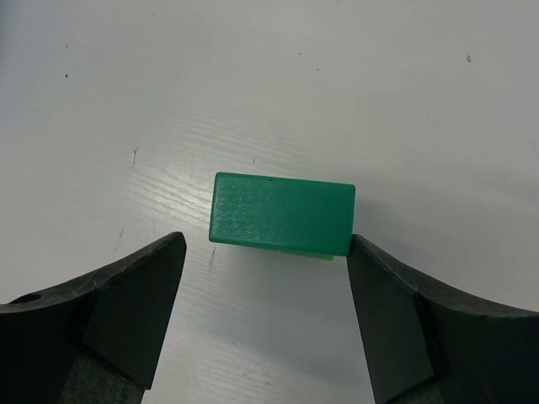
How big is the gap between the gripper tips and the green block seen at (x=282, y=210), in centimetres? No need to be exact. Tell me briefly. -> The distance separating the green block seen at (x=282, y=210) from the fingertips is 2 cm.
